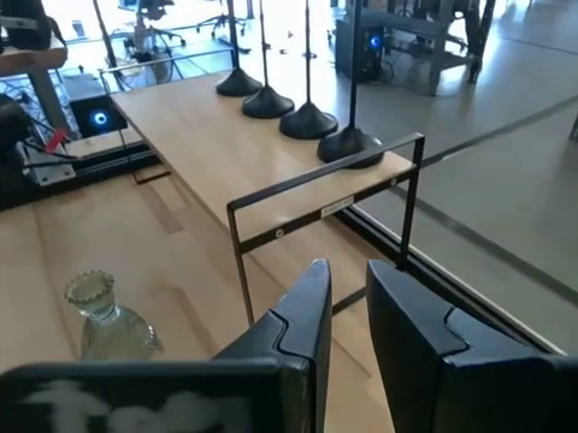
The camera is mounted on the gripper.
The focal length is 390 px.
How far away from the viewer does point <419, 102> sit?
Approximately 3.06 metres.
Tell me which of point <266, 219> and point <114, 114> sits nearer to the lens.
Point <266, 219>.
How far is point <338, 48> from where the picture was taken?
Approximately 3.46 metres.
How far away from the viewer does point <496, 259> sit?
Approximately 1.63 metres.
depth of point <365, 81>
Approximately 3.48 metres.
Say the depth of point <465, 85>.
Approximately 3.29 metres.
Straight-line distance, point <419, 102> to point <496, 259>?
Approximately 1.81 metres.
